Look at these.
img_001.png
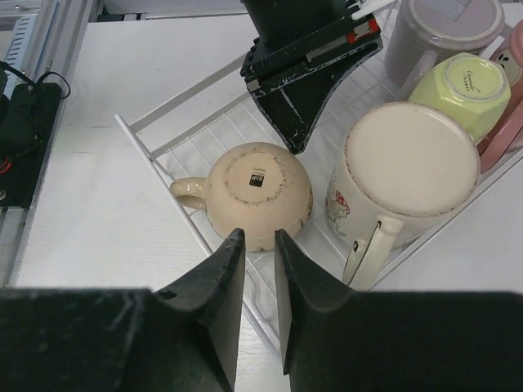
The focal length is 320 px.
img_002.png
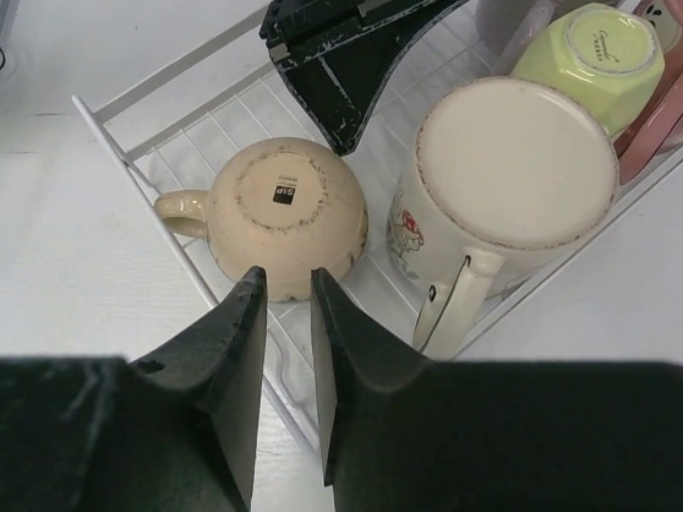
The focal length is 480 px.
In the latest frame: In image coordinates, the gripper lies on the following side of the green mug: left.
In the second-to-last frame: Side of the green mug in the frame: right.
